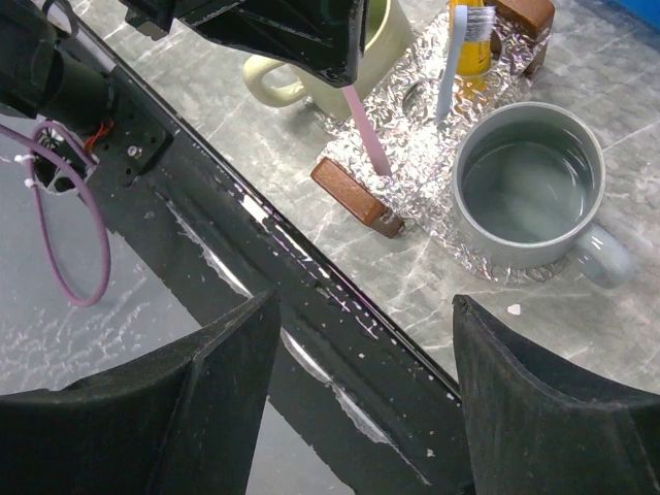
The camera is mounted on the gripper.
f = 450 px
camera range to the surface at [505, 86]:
11.3 in.
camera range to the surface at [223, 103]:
17.6 in.
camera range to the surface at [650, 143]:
12.2 in.
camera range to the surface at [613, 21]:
12.9 in.
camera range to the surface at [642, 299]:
11.9 in.
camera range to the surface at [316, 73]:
8.0 in.
